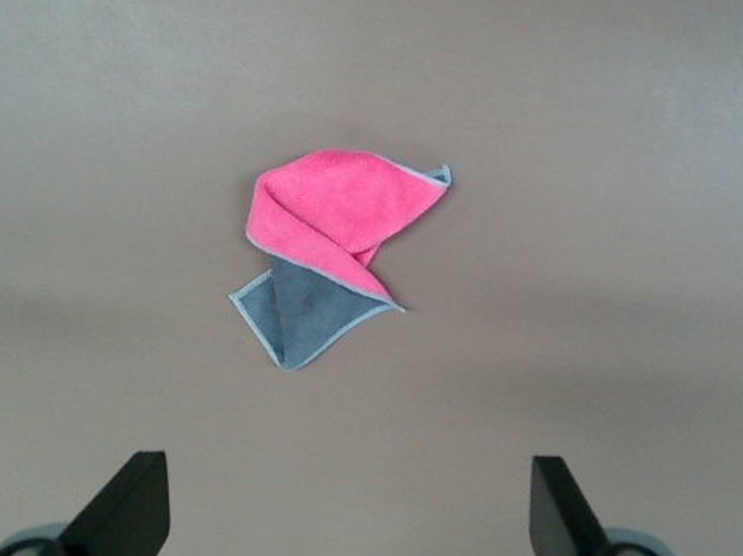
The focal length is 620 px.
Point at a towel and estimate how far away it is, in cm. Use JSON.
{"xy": [326, 209], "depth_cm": 56.0}
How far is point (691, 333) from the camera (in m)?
0.60
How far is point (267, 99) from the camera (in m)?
0.56
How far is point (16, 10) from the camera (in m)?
0.54
